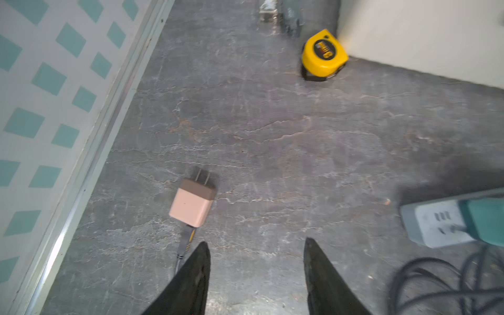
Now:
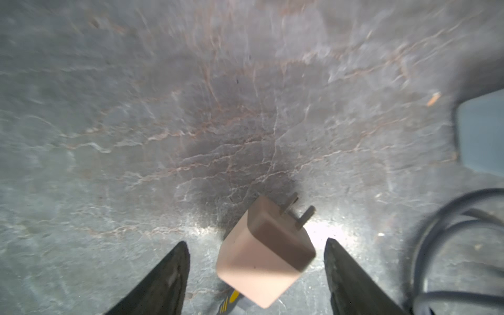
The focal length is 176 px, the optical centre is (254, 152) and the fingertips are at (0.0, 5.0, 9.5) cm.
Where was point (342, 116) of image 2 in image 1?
[343, 203]
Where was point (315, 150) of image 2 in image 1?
[330, 218]
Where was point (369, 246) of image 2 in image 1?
[364, 284]
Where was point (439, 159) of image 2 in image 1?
[396, 234]
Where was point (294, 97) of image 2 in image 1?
[320, 191]
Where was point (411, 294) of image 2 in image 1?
out of view
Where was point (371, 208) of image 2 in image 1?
[362, 258]
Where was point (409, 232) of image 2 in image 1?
[387, 279]
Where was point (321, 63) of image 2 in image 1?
[333, 178]
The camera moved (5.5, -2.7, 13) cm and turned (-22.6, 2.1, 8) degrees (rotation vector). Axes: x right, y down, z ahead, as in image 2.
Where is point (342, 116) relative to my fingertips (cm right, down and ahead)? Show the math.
In image 1: (343, 203)
Lens distortion: small
With the camera's turn undone = (343, 203) rotated by (22.6, -2.1, -8) degrees = (334, 120)
Disparity in x = 334 - 342 = -8 px, too small to triangulate
Estimated depth: about 11.1 cm
Right of the camera: about 5.5 cm
Down from the camera: about -2.1 cm
From the fingertips = (right, down, depth) - fingertips = (5.5, -2.1, 11.1) - (0.0, 5.0, 9.5) = (5.5, -7.1, 1.6) cm
Between the fingers? no
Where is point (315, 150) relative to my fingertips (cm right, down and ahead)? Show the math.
In image 1: (330, 218)
Lens distortion: small, but non-square pixels can throw off triangulation
Estimated depth: about 11.4 cm
Right of the camera = (x - centre x) * depth / focal length = (315 - 254) * 11.4 / 176 = 4.0 cm
Down from the camera = (y - centre y) * depth / focal length = (150 - 152) * 11.4 / 176 = -0.1 cm
From the fingertips = (right, down, depth) - fingertips = (4.0, -0.1, 11.4) - (0.0, 5.0, 9.5) = (4.0, -5.1, 1.9) cm
Between the fingers? no
